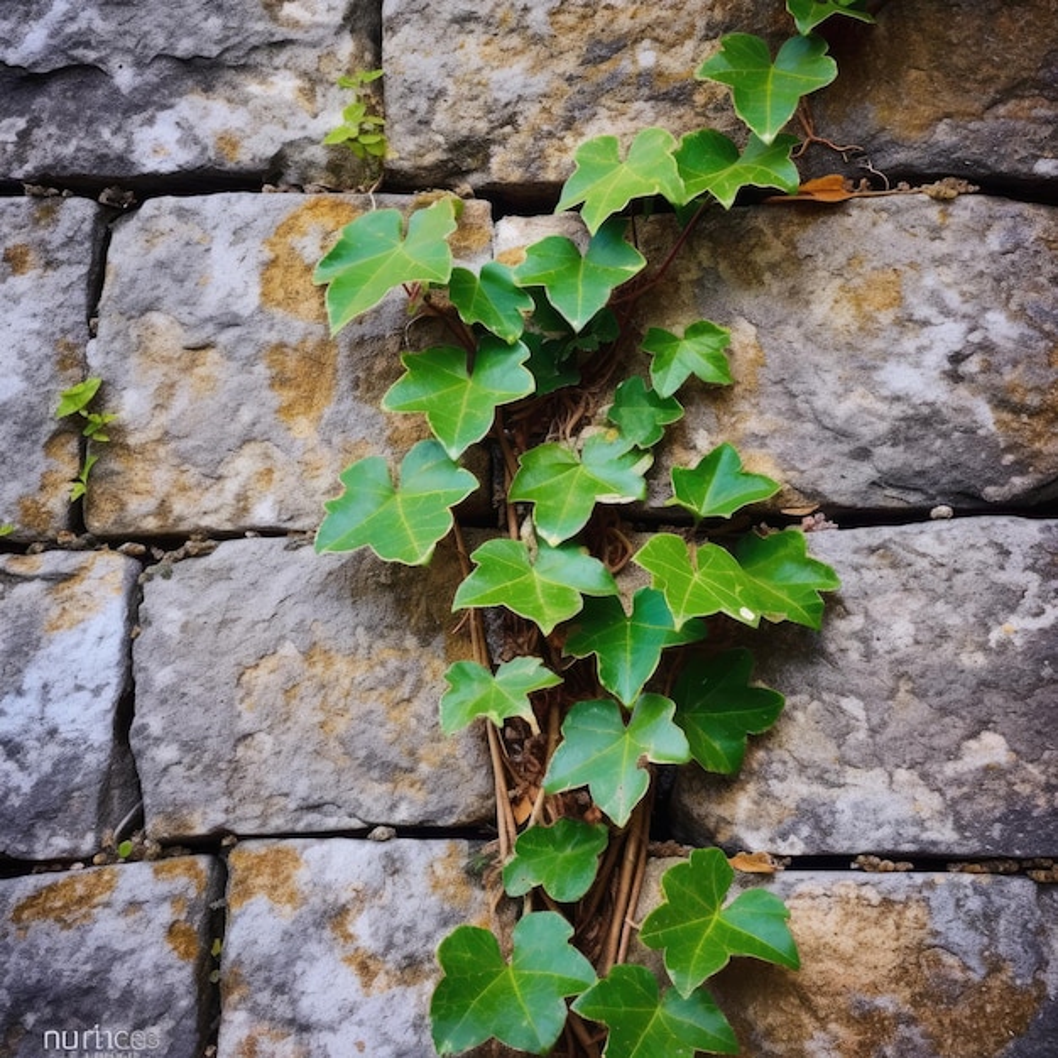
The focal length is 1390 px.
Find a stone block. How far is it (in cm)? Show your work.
Location: (242, 364)
Edge pixels: (147, 533), (333, 195)
Size in pixels = sqrt((333 - 147)**2 + (533 - 195)**2) = 386 px
Real size ~ 17.8 cm
Distance = focal length * real size / size in pixels = 1390 * 17.8 / 386 = 64.1 cm
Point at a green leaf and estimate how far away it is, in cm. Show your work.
Location: (507, 986)
Edge pixels: (431, 1023), (578, 952)
Size in pixels = sqrt((578 - 431)**2 + (1023 - 952)**2) = 163 px
Real size ~ 6.5 cm
Distance = focal length * real size / size in pixels = 1390 * 6.5 / 163 = 55.4 cm
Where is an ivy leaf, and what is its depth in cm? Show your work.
Location: (714, 923)
Edge pixels: (651, 911), (793, 938)
Size in pixels = sqrt((793 - 651)**2 + (938 - 911)**2) = 145 px
Real size ~ 5.8 cm
Distance = focal length * real size / size in pixels = 1390 * 5.8 / 145 = 55.6 cm
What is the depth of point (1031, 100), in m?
0.616
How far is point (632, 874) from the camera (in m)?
0.594
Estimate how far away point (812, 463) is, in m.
0.612
